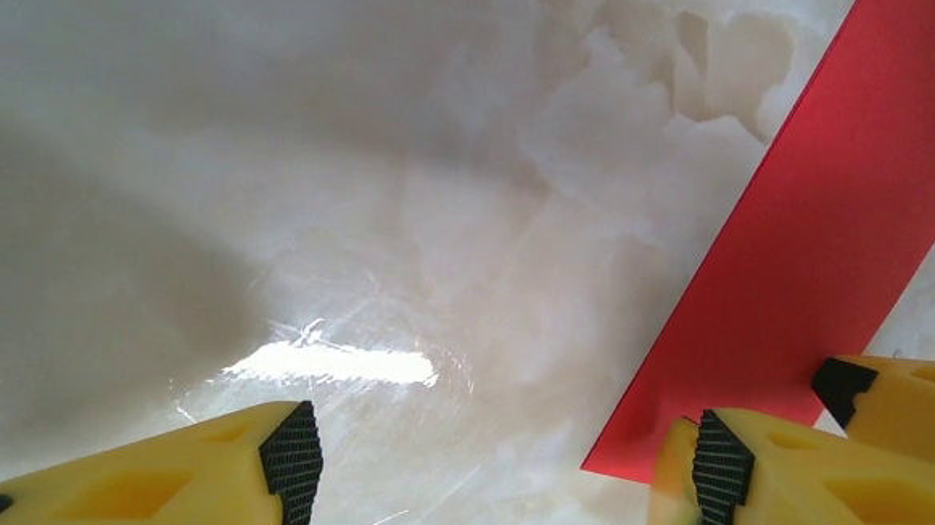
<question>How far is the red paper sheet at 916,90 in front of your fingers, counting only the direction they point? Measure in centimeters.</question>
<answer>about 11.1 cm</answer>
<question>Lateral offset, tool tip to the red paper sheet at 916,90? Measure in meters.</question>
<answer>0.119 m right</answer>
